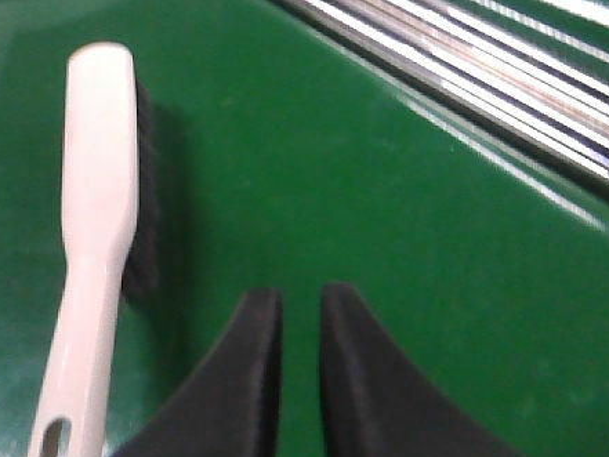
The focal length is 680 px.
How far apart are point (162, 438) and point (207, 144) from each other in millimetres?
353

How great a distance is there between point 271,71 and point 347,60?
0.051 metres

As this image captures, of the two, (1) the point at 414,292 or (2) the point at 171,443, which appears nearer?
(2) the point at 171,443

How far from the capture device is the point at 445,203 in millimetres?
385

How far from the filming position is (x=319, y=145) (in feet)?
1.345

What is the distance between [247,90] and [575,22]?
0.227m

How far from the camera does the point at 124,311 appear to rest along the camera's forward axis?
0.360m

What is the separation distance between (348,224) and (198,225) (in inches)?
3.34

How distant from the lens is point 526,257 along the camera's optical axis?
0.366 meters

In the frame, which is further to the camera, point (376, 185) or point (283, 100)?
point (283, 100)

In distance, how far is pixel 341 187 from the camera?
394mm

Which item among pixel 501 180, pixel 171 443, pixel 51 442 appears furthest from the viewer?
pixel 501 180

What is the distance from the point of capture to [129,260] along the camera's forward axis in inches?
14.61

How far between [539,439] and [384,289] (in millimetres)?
97

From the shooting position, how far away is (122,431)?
1.075 ft

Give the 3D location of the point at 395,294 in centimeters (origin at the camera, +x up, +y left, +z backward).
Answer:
(-3.4, -4.7, -35.7)

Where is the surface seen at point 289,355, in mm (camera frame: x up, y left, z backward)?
(-62, 7, -344)

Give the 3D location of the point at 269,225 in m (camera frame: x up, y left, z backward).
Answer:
(0.002, 0.019, -0.383)

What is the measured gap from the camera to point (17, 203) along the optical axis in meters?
0.397

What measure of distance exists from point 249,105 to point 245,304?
0.335 meters

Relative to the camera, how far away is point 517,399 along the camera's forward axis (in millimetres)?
326

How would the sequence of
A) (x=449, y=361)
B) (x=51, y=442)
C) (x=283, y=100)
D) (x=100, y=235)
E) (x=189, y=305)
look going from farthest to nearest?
(x=283, y=100) → (x=189, y=305) → (x=449, y=361) → (x=100, y=235) → (x=51, y=442)
